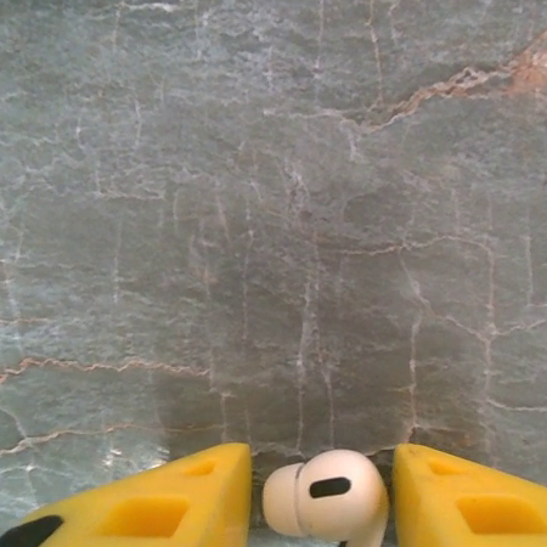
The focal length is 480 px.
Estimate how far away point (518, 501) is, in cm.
6.8
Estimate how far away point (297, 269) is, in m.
0.090
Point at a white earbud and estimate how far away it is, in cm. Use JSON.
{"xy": [327, 491], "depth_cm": 8.3}
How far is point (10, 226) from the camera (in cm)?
9.0
